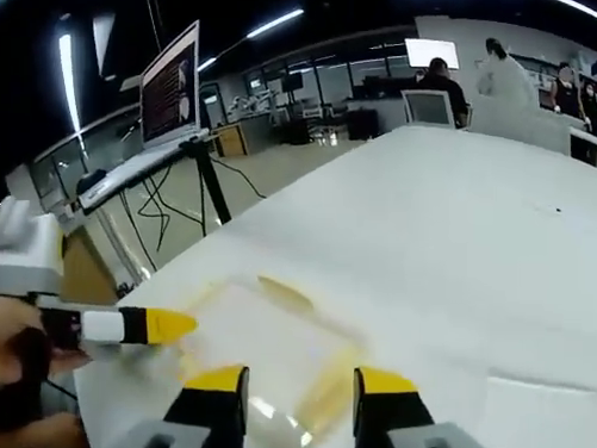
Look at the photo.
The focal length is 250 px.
<question>In this picture, how far from the camera is the spot at (437, 400)?
(1) 110 mm
(2) 176 mm</question>
<answer>1</answer>
<question>If I'm looking through this camera, how far away is the spot at (359, 51)?
(1) 1867 mm
(2) 3448 mm
(3) 1010 mm</question>
<answer>2</answer>
<question>How much farther off is the spot at (324, 75) than the yellow latch @ (323, 397)?
(1) 3865 mm
(2) 7518 mm</question>
<answer>1</answer>
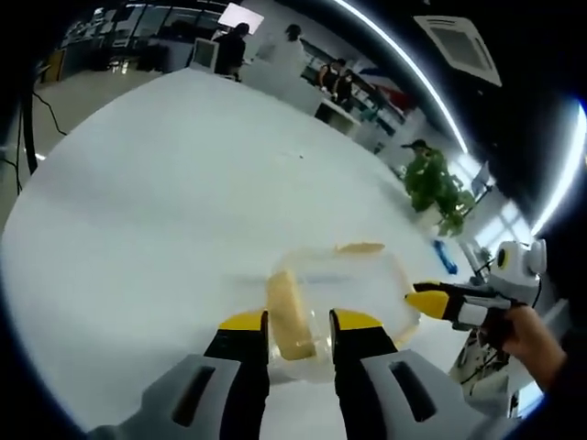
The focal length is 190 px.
<question>In this picture, how far from the camera is the white table @ (165, 202)?
(1) 34 mm
(2) 60 mm
(3) 107 mm
(4) 191 mm</question>
<answer>4</answer>
<question>If I'm looking through this camera, how far away is the spot at (185, 111)?
(1) 539 mm
(2) 215 mm
(3) 341 mm
(4) 136 mm</question>
<answer>3</answer>
<question>How much farther off is the spot at (383, 97) than the spot at (385, 374)?
(1) 693 mm
(2) 1371 mm
(3) 5366 mm
(4) 2713 mm</question>
<answer>4</answer>
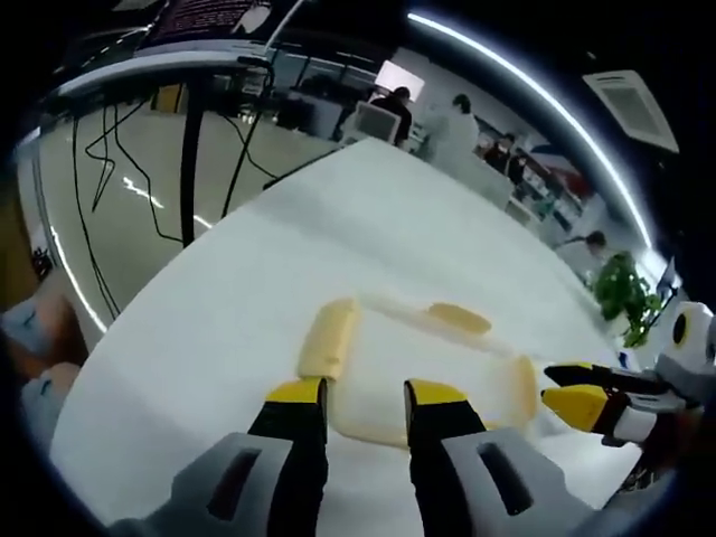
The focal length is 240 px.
<question>In this picture, how far from the camera is the container @ (431, 364)?
(1) 176 mm
(2) 97 mm
(3) 582 mm
(4) 320 mm</question>
<answer>1</answer>
<question>If I'm looking through this camera, how far away is the white table @ (369, 224)?
(1) 163 mm
(2) 308 mm</question>
<answer>2</answer>
